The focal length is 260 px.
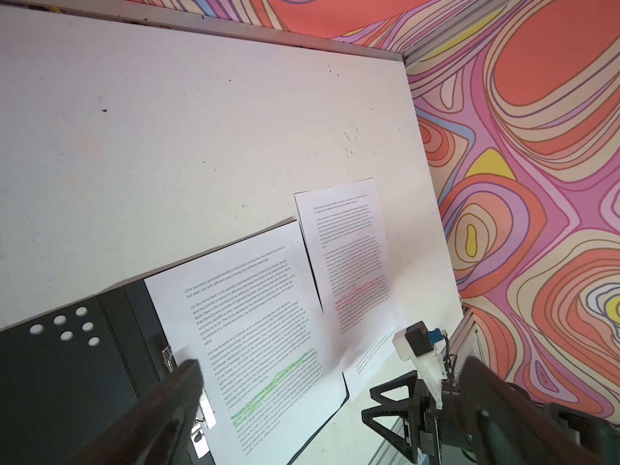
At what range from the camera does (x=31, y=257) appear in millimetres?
248

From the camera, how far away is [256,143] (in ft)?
1.28

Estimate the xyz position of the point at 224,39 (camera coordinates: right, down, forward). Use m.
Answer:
(-0.120, -0.256, 0.373)

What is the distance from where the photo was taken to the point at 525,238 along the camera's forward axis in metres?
0.63

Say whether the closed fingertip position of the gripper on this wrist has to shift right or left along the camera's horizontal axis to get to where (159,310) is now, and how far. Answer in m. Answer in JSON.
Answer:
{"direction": "left", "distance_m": 0.170}

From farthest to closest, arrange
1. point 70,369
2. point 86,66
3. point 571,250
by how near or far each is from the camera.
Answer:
point 571,250 > point 86,66 > point 70,369

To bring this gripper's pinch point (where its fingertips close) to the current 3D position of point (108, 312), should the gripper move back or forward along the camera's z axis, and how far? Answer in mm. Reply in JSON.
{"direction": "forward", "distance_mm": 179}

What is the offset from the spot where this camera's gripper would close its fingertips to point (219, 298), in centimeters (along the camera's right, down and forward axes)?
(-11.9, 2.9, 24.3)

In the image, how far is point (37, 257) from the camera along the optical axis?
250 millimetres

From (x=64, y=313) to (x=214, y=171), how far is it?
0.20m

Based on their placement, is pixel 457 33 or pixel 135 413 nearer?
pixel 135 413

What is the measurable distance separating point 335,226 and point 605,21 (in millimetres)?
610

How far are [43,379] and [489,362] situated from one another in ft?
3.38

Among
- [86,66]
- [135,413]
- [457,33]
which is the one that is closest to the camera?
[135,413]

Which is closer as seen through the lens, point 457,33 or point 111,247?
point 111,247

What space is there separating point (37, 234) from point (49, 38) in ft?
0.58

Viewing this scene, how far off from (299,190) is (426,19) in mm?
502

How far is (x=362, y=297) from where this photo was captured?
49.9 centimetres

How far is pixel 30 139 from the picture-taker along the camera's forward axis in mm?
253

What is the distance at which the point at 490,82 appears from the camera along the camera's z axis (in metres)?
0.59

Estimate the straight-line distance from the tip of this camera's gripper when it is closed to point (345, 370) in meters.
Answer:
0.41

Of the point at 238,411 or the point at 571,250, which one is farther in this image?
the point at 571,250

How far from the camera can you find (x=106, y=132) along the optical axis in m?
0.29

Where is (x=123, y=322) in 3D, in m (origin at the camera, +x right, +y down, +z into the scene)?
(-0.190, 0.086, 0.280)

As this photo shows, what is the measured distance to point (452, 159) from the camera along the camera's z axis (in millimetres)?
714

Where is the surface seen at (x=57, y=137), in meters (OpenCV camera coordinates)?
(-0.241, -0.085, 0.264)

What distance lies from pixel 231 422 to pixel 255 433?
0.04 m
